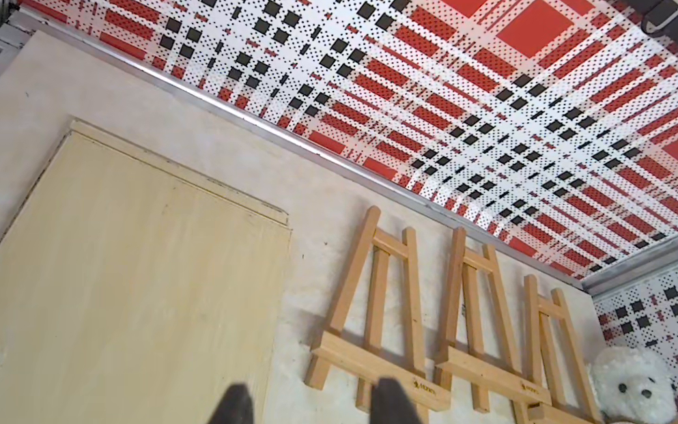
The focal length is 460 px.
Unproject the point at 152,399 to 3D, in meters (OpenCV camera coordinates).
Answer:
(-0.183, 0.168, 0.465)

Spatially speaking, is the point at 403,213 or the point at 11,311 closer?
the point at 11,311

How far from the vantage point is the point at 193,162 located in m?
0.621

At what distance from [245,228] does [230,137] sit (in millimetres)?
147

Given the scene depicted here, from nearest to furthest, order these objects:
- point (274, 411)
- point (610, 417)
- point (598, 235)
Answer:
1. point (274, 411)
2. point (610, 417)
3. point (598, 235)

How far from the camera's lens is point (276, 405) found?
1.791 ft

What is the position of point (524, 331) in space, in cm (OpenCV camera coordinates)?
(31.7, 18.5, 85.4)

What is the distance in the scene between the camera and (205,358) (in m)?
0.505

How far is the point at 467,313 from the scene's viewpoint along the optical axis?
78.3cm

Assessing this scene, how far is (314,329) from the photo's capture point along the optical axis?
619 millimetres

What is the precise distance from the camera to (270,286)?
1.918 ft

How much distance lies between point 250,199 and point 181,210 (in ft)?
0.334

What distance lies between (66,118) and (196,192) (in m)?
0.181

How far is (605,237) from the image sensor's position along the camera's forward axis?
38.03 inches

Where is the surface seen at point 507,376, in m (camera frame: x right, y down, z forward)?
(0.236, 0.212, 0.709)

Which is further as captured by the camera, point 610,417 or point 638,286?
point 638,286

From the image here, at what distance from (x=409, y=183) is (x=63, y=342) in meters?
0.623

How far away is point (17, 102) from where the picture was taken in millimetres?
513

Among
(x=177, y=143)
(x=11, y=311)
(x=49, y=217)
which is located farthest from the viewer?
(x=177, y=143)

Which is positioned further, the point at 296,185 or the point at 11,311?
the point at 296,185

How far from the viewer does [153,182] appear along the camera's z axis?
564mm

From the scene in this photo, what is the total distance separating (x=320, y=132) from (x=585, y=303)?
64.3cm

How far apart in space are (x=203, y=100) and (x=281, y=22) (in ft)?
0.588
